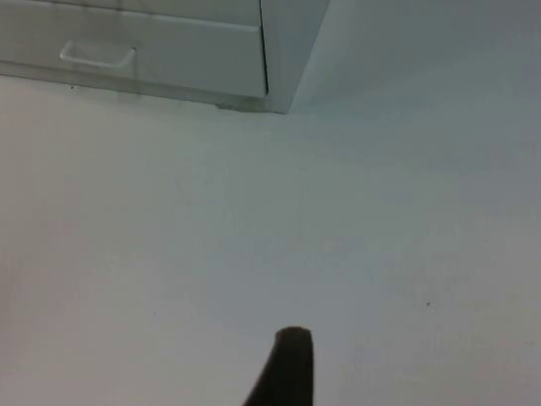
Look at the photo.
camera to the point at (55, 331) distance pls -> Looking through the camera, the point at (55, 331) is about 44.8 centimeters away.
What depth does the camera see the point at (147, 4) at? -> Relative to the camera, the point at (147, 4) sits at a depth of 53.2 centimeters.
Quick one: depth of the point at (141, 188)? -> The distance between the camera and the point at (141, 188) comes out to 53.7 centimeters.
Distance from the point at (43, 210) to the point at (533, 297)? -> The point at (533, 297) and the point at (43, 210) sit about 40.2 centimeters from each other.
